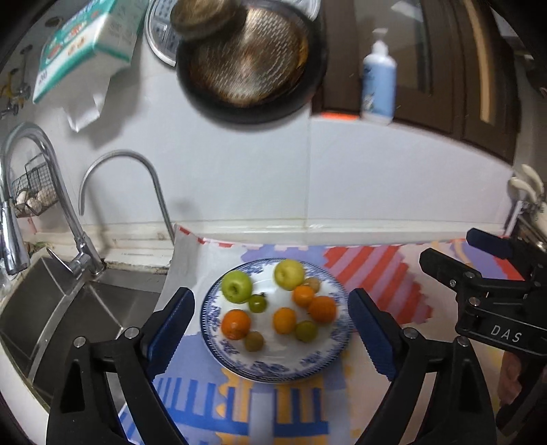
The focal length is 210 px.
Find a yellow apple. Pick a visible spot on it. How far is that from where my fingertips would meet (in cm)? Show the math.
Where the fingertips would meet: pixel (270, 287), depth: about 13.1 cm
Yellow apple: pixel (289, 272), depth: about 30.4 cm
Forward = object depth - fingertip depth = 30.4 - 13.1 = 17.3 cm
Right of the fingertips: about 2.7 cm
Down from the fingertips: about 2.4 cm
Total distance = sqrt(forward^2 + right^2 + down^2) = sqrt(17.3^2 + 2.7^2 + 2.4^2) = 17.7 cm
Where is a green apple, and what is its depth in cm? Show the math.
Pixel: (236, 285)
Edges: (222, 293), (252, 281)
Size in the image = sqrt((252 - 222)^2 + (293 - 281)^2) = 32 px
Real size: about 4.7 cm
Distance = focal length * real size / size in the image = 210 * 4.7 / 32 = 30.8 cm
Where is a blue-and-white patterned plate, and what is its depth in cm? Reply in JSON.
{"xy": [273, 371], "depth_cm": 20.8}
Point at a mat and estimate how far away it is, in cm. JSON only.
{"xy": [386, 284], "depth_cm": 32.3}
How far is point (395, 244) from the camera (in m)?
0.392
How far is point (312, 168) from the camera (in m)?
0.338
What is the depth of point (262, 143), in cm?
31.7
